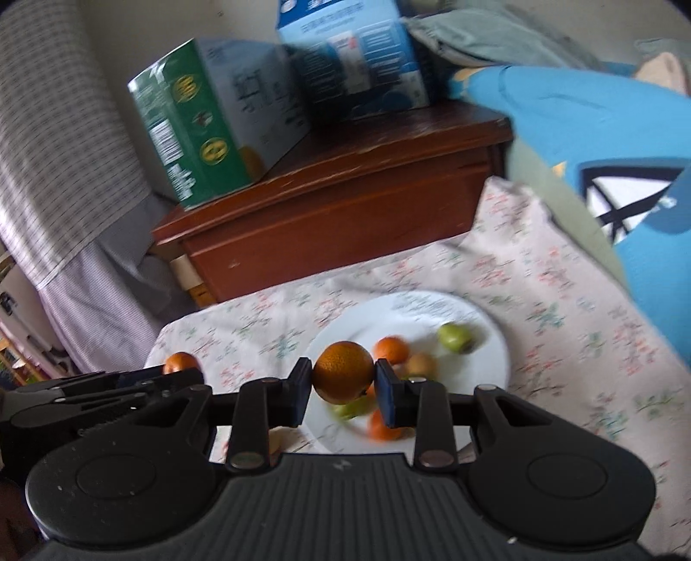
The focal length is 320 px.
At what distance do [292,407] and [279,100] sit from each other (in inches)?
19.55

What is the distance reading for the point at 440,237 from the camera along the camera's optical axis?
409mm

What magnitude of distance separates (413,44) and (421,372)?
48.3 centimetres

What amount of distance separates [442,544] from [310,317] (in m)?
0.372

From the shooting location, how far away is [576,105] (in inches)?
6.44

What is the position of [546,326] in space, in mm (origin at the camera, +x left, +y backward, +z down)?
(-202, -270, 35)

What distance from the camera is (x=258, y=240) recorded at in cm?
41.5

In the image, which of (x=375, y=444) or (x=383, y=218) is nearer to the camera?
(x=375, y=444)

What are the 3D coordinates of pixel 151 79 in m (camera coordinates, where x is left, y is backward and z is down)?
(0.222, -0.266, -0.247)

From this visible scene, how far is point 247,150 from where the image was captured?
13.52 inches

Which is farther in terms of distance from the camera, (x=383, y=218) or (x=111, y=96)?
(x=111, y=96)

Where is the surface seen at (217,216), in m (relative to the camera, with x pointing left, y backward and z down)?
(0.155, -0.376, -0.093)

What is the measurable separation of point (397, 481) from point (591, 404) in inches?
9.79

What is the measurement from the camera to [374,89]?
470 millimetres

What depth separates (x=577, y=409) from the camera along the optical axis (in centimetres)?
19.8

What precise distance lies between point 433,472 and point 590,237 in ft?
0.819

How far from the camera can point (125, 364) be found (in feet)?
1.962

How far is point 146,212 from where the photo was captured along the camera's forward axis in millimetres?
608

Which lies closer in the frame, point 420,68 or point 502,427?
point 502,427

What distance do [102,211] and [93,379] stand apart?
0.475m

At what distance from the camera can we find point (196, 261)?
43.9cm

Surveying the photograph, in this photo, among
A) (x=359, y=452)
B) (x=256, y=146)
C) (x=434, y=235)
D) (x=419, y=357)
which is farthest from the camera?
(x=434, y=235)

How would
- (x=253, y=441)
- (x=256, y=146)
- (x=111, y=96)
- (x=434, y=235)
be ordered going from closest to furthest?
(x=253, y=441) < (x=256, y=146) < (x=434, y=235) < (x=111, y=96)
